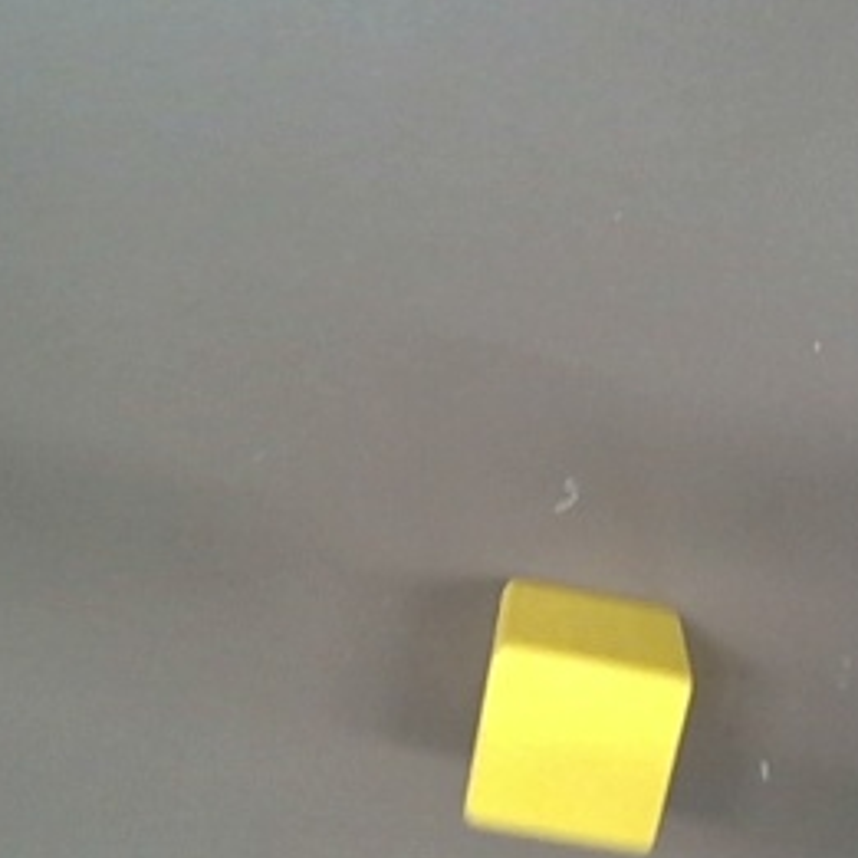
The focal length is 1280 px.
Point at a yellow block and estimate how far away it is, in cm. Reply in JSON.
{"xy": [586, 695], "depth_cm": 31.0}
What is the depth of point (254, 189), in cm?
32.5
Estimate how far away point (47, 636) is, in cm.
36.5
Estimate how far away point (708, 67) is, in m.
0.314
